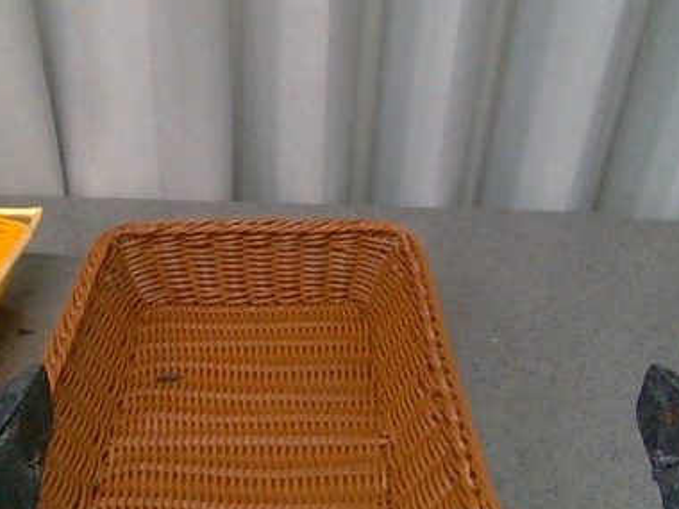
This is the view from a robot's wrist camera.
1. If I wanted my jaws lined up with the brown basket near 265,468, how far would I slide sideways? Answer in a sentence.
The TCP must translate sideways to align with the brown basket near 265,468, by 0.5 inches left.
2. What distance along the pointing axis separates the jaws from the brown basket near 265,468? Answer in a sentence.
For the fingertips to be even with the brown basket near 265,468, the arm must advance 8.3 inches.
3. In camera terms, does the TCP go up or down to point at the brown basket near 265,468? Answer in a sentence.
To point right at the brown basket near 265,468, the image-frame shift for the gripper is down.
